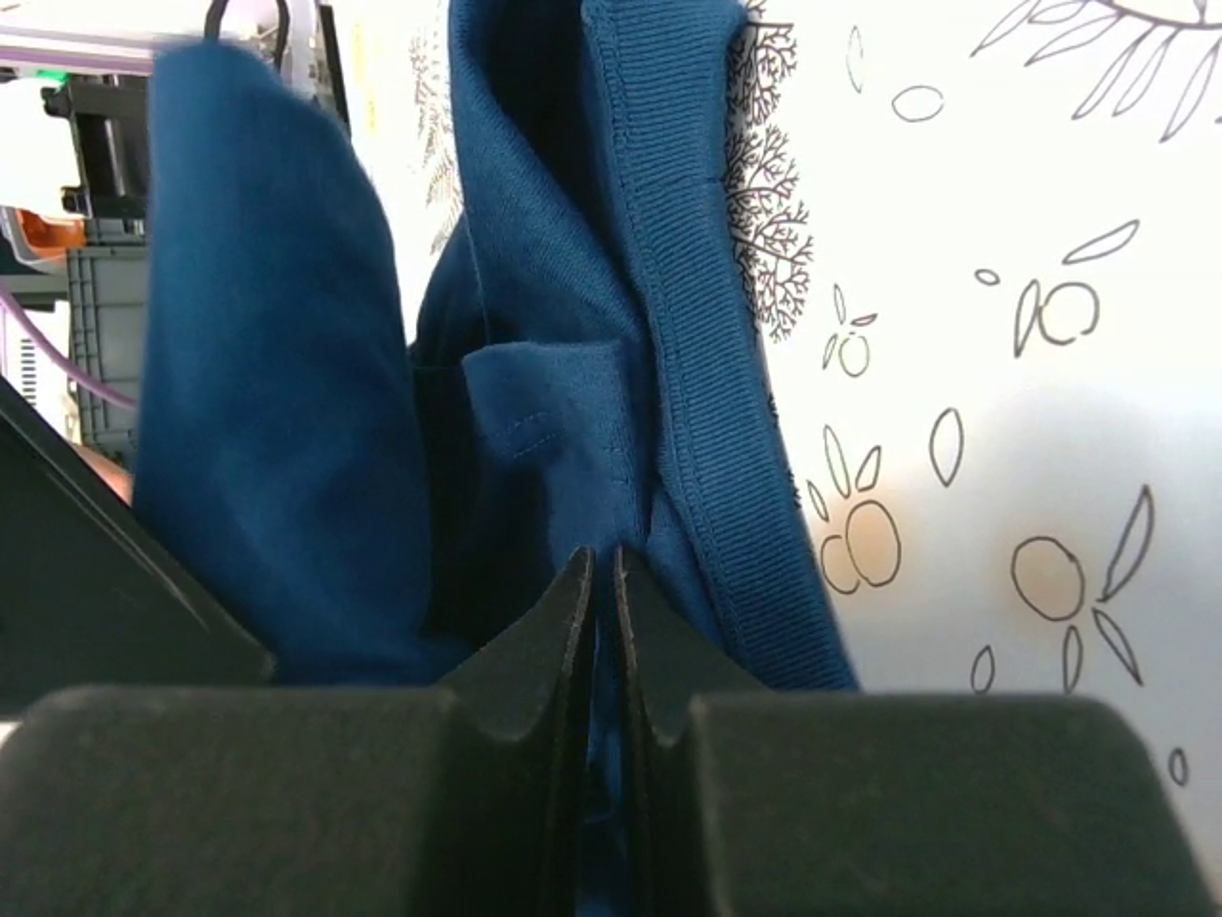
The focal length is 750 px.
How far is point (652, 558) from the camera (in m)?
0.129
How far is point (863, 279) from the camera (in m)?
0.093
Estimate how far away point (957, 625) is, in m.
0.087
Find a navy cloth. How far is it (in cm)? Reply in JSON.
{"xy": [379, 501], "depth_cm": 13.5}
